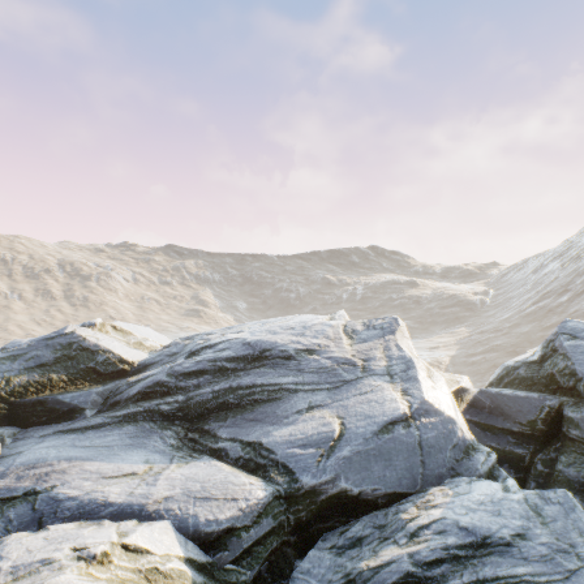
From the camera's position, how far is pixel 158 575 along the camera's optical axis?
7.23 m

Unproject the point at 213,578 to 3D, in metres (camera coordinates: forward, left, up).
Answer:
(8.30, 1.62, -5.91)

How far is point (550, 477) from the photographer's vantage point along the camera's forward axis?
12.9 meters

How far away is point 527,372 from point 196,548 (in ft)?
45.2

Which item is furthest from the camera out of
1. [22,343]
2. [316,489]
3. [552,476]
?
[22,343]

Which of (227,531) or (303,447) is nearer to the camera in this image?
(227,531)

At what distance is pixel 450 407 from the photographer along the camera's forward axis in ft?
40.3

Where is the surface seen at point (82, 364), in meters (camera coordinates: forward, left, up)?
(18.32, 9.30, -3.32)

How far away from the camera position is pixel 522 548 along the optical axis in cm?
780

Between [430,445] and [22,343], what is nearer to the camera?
[430,445]

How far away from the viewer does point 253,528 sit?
8.86 metres

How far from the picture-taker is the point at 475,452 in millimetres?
11467

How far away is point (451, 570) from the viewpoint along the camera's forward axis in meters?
7.71

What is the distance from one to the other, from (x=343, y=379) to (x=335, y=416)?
2105 millimetres

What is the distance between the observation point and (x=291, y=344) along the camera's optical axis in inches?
631

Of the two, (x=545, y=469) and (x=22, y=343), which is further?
(x=22, y=343)

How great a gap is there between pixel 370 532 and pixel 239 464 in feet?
12.7

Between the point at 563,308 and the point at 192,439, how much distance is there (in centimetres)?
8500

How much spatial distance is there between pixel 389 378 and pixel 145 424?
8438 millimetres

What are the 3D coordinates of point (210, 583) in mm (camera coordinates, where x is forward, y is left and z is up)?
(8093, 1637, -5876)

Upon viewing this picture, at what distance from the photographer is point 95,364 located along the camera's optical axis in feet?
61.1

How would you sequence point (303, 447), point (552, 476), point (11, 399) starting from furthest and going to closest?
point (11, 399)
point (552, 476)
point (303, 447)

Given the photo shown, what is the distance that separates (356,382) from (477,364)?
68.1 meters
